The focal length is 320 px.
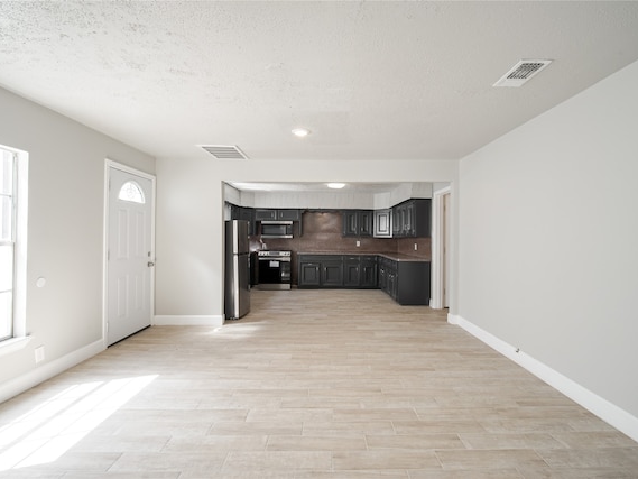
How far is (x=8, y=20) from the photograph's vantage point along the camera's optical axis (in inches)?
65.4

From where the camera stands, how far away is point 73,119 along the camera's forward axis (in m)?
3.09

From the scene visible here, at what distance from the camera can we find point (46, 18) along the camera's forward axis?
1.64m

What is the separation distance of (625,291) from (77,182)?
183 inches

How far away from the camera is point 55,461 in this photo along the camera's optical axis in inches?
71.9

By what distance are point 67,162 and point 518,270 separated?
15.0 feet

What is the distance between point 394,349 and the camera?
3.64m

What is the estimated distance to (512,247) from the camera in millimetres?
3363

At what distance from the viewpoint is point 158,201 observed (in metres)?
4.58

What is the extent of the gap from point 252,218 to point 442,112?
5.96m

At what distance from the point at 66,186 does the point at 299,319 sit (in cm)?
338

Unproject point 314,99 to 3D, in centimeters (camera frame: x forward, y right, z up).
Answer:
(256, -4, 113)

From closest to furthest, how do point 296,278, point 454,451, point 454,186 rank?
point 454,451, point 454,186, point 296,278

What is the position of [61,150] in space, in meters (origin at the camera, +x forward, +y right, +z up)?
(2.96, -2.40, 0.82)

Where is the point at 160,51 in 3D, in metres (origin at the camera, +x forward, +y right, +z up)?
(1.91, -0.95, 1.13)

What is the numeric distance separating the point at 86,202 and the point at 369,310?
4335mm

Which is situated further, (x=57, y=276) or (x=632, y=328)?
(x=57, y=276)

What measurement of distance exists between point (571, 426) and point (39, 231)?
437 cm

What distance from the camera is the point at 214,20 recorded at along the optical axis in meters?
1.65

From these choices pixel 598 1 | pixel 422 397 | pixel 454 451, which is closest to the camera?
pixel 598 1

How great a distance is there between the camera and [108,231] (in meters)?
3.61

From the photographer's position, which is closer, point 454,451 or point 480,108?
point 454,451

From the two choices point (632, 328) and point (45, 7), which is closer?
point (45, 7)
